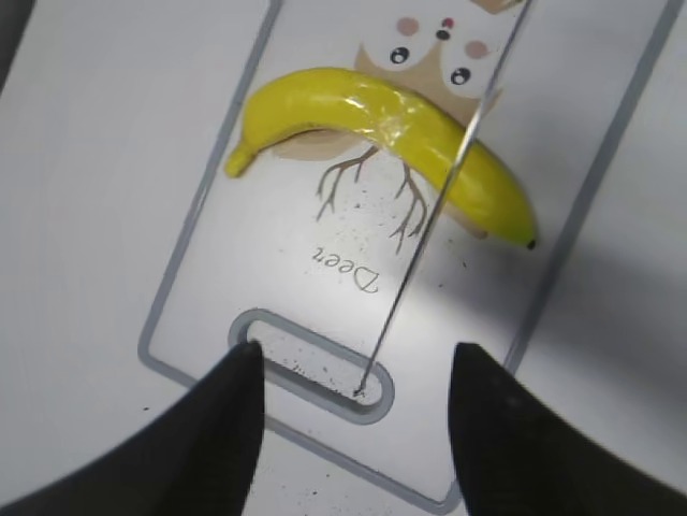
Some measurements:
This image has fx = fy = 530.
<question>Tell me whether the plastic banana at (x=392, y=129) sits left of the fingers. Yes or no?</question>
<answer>no</answer>
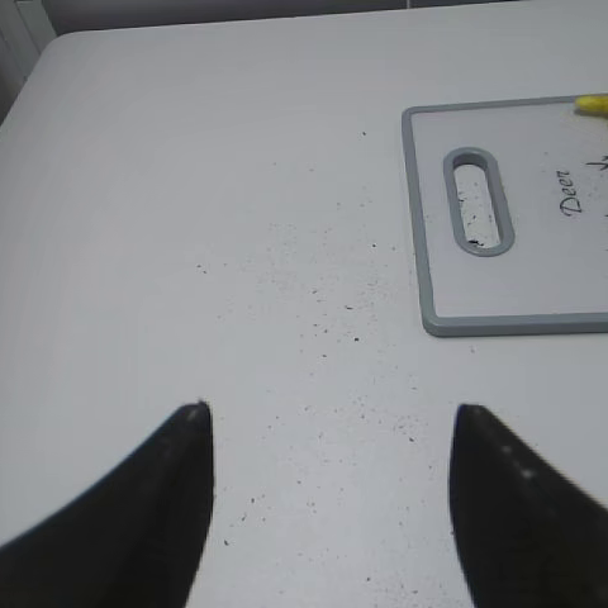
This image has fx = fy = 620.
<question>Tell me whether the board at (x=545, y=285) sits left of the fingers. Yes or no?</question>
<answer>no</answer>
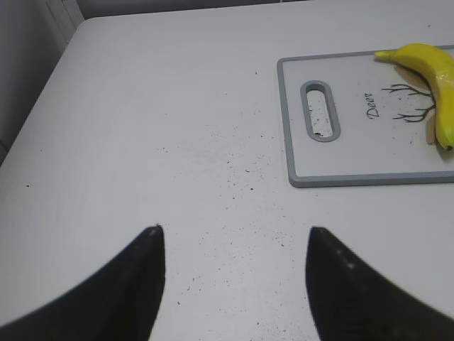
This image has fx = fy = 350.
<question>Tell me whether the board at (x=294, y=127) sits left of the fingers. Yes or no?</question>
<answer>no</answer>
